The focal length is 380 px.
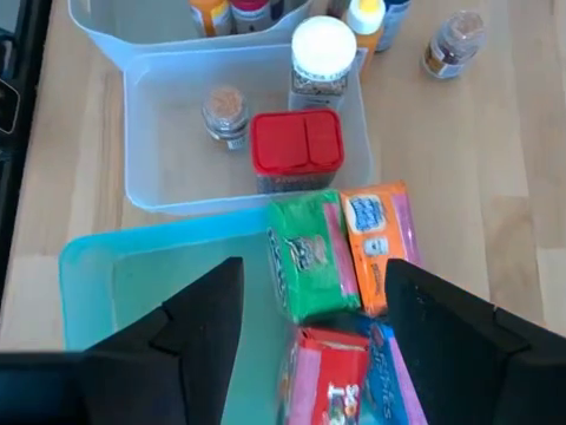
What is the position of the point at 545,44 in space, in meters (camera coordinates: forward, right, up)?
(0.391, 0.271, 0.174)

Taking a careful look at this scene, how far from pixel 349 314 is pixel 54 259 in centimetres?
26.5

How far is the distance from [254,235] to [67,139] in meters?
0.199

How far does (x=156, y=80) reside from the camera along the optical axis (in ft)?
1.082

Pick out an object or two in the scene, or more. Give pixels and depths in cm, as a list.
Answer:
- orange carton (377, 241): 21.5 cm
- small spice jar (226, 113): 30.0 cm
- green tray (144, 283): 33.0 cm
- red-lidded jar (296, 146): 27.1 cm
- green carton (308, 253): 21.3 cm
- red carton (331, 372): 20.3 cm

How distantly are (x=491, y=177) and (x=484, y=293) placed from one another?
109 mm

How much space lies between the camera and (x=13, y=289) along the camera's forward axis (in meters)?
0.328

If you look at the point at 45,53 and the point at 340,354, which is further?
the point at 45,53

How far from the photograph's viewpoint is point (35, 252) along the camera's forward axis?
0.335 metres

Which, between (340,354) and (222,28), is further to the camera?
(222,28)

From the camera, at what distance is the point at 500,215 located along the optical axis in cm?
35.4

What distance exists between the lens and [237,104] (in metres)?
0.301

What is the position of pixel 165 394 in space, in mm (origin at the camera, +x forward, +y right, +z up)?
(53, -16, -25)

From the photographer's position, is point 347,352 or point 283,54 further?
point 283,54

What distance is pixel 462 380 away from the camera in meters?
0.070

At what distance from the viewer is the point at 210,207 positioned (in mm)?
293

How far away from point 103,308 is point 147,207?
11.1 cm

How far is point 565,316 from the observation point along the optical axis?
33.6cm
